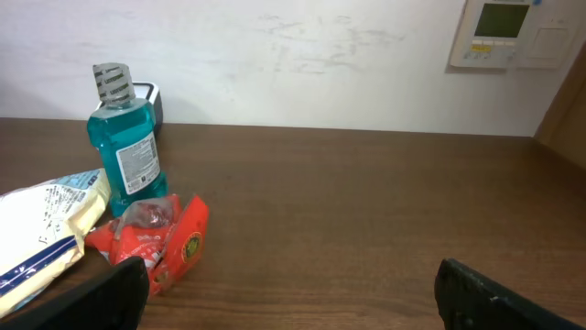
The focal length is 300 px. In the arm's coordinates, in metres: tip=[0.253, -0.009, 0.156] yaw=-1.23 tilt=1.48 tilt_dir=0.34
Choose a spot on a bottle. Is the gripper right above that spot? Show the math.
Bottle: pixel (121, 123)
Spot straight below the gripper: below the picture
Error right in the picture ≈ -0.171 m
Error up in the picture ≈ 0.213 m
Picture right, in the arm's axes = (cos(yaw), sin(yaw)) = (cos(-1.23), sin(-1.23)) = (0.334, -0.942)
Picture up, in the arm's axes = (-sin(yaw), cos(yaw)) = (0.942, 0.334)
Move = error right · picture right + error up · picture up = -0.171 · (0.334, -0.942) + 0.213 · (0.942, 0.334) = (0.144, 0.232) m
New position = tip + move = (0.253, -0.009) + (0.144, 0.232) = (0.397, 0.223) m
Length of the move = √(0.144² + 0.232²) = 0.273 m
Lined up (within 0.02 m)? 0.273 ≥ 0.02, so no
